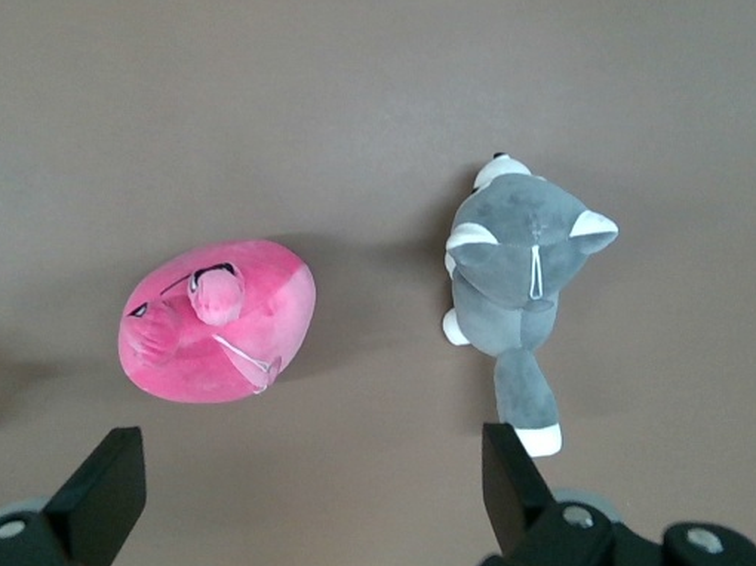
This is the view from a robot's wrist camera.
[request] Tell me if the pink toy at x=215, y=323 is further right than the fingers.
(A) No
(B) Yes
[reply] A
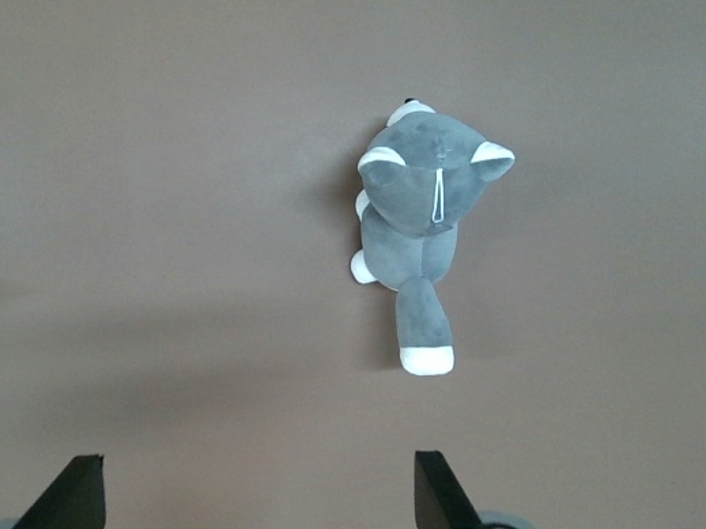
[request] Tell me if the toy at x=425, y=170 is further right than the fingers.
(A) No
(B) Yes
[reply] B
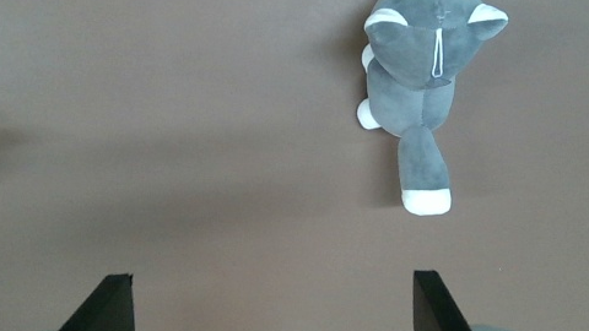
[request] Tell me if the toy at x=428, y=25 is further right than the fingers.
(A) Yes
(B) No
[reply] A
